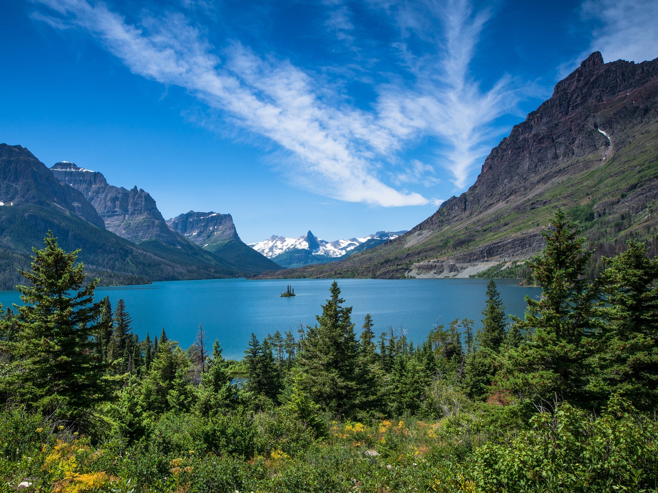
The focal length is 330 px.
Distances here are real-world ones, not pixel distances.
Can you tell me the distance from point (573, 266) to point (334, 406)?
16.2 meters

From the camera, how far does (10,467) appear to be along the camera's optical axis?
21.1 feet

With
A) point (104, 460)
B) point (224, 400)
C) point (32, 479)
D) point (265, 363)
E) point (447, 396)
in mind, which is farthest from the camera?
point (265, 363)

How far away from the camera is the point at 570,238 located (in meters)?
15.7

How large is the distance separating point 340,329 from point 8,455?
1915 centimetres

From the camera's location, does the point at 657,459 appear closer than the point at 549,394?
Yes

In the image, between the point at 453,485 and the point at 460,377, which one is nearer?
the point at 453,485

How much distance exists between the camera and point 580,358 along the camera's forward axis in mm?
15110

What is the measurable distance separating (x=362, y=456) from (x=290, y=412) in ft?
17.4

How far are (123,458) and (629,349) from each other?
70.6 feet

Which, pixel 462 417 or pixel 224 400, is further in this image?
pixel 224 400

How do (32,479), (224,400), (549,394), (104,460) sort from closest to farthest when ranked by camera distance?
1. (32,479)
2. (104,460)
3. (549,394)
4. (224,400)

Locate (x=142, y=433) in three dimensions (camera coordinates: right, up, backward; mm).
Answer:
(-8899, -8881, -14551)

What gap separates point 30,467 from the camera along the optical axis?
6722 millimetres

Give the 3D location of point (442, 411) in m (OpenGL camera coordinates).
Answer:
(8.19, -12.52, -26.15)

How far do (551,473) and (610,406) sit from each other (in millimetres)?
5234

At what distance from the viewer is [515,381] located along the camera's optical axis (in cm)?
1536

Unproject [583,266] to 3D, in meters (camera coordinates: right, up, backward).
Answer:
(10.96, -0.92, -16.17)

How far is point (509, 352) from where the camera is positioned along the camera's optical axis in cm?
1631

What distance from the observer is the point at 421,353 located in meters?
51.7

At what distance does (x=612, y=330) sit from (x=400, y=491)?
46.5 feet

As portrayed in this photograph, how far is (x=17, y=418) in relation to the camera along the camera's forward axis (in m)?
9.51

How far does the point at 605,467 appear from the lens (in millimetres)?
6810
